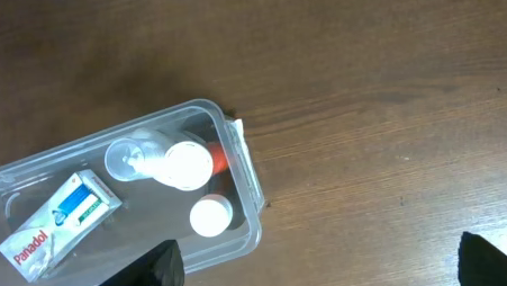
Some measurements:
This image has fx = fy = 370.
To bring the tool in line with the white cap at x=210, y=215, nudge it left.
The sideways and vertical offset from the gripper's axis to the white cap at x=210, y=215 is 74 mm to the left and 108 mm down.
